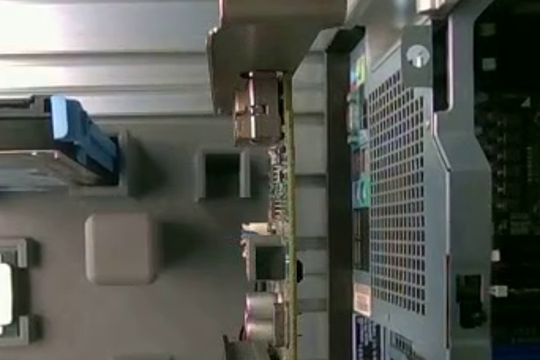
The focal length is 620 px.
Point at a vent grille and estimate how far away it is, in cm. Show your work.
Position in the image: (397, 109)
Endpoints: (397, 73), (397, 305)
Apparent span = 305 − 73 = 232 px
Real span ≈ 11.1 cm
Distance = focal length × real span ÷ apparent span = 620 × 11.1 ÷ 232 = 29.7 cm
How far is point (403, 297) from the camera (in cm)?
29.2
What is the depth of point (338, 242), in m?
0.389
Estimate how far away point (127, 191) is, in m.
0.358
